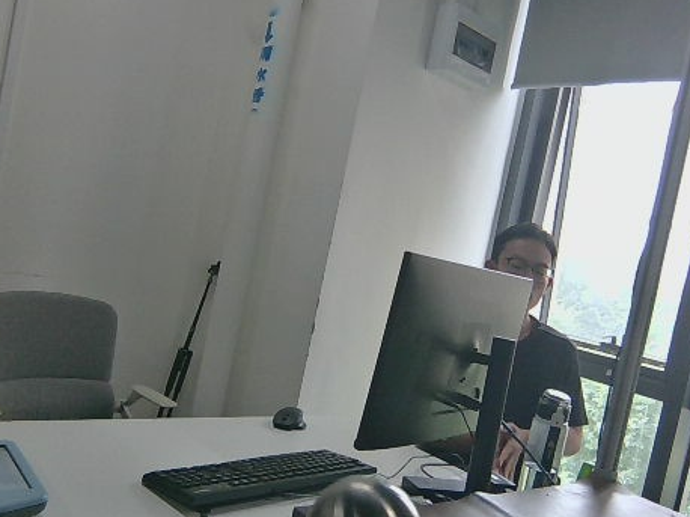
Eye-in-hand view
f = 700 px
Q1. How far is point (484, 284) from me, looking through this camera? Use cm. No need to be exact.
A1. It's about 132 cm away.

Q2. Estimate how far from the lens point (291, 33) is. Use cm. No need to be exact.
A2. 269 cm, roughly.

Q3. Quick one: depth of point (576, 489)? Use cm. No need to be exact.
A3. 124 cm, roughly.

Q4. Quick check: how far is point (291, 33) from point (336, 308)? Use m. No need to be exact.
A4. Roughly 1.06 m.

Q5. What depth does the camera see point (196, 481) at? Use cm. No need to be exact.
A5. Estimated at 111 cm.

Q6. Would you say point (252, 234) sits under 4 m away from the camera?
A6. Yes.

